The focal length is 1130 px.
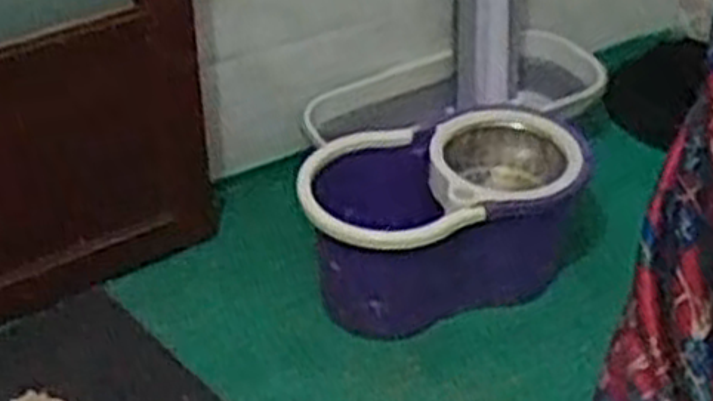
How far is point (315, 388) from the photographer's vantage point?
5.653 ft

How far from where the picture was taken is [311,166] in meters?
1.723

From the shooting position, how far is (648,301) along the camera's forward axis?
0.918 feet

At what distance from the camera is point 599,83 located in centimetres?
224.2

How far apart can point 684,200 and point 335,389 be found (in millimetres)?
1490

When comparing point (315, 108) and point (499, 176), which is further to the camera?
point (315, 108)

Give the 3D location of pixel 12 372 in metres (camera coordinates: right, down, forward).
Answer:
(-0.494, 0.247, 1.603)

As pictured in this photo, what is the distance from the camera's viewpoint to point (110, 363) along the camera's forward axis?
1683 mm

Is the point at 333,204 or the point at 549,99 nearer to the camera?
the point at 333,204

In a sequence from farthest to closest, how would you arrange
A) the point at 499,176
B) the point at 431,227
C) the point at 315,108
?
the point at 315,108, the point at 499,176, the point at 431,227

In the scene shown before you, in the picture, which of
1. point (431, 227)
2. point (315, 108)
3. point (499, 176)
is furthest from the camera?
point (315, 108)

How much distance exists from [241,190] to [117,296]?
32.9 centimetres

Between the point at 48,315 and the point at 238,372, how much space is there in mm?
298

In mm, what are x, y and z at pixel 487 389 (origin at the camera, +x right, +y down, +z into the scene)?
(203, 295, 1763)

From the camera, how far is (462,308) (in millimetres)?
1813

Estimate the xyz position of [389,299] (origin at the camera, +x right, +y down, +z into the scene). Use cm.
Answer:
(5.0, 15.0, 170.6)

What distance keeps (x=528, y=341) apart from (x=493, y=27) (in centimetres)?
77.6

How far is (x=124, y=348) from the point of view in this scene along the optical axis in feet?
5.570

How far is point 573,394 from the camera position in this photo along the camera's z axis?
1785 millimetres

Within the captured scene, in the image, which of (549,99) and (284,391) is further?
(549,99)

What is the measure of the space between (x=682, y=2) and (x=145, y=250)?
5.168 feet

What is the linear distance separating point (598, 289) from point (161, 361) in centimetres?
71.6

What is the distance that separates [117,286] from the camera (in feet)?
5.715
